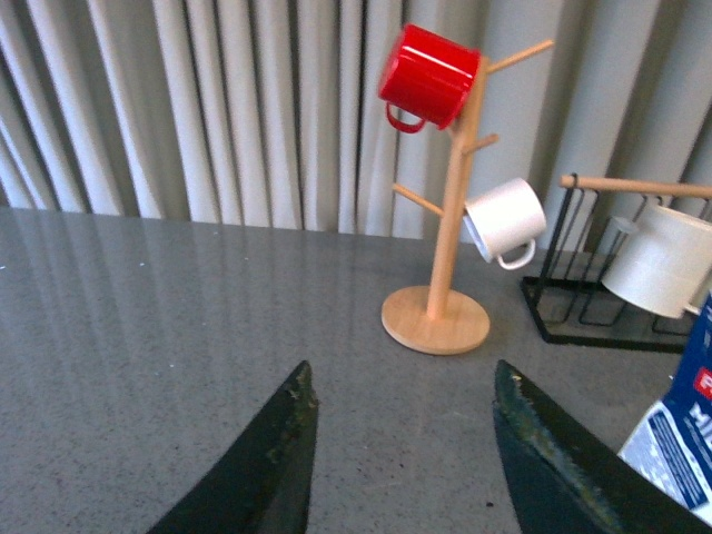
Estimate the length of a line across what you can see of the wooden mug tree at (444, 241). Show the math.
Actual span ≈ 29.3 cm
Opposite edges: (420, 350), (486, 57)
Span in the image = √((486 − 420)² + (350 − 57)²) = 300 px
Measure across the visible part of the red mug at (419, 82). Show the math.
Actual span ≈ 7.3 cm
Opposite edges: (384, 69), (464, 100)
Span in the image = √((464 − 384)² + (100 − 69)²) = 86 px
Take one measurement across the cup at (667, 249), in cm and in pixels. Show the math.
Actual span ≈ 10.2 cm
Opposite edges: (641, 307), (684, 213)
Span in the image = √((684 − 641)² + (307 − 213)²) = 103 px
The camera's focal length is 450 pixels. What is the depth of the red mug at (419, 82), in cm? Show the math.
Depth = focal length × actual span ÷ span in the image = 450 × 7.3 ÷ 86 = 38.2 cm
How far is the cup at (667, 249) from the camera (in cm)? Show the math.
Depth = focal length × actual span ÷ span in the image = 450 × 10.2 ÷ 103 = 44.6 cm
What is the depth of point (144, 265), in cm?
63.1
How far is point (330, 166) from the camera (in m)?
0.691
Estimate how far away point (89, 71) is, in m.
0.659
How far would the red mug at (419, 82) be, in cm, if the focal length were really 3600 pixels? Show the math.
Depth = focal length × actual span ÷ span in the image = 3600 × 7.3 ÷ 86 = 305.6 cm
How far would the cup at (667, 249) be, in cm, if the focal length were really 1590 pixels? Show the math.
Depth = focal length × actual span ÷ span in the image = 1590 × 10.2 ÷ 103 = 157.5 cm
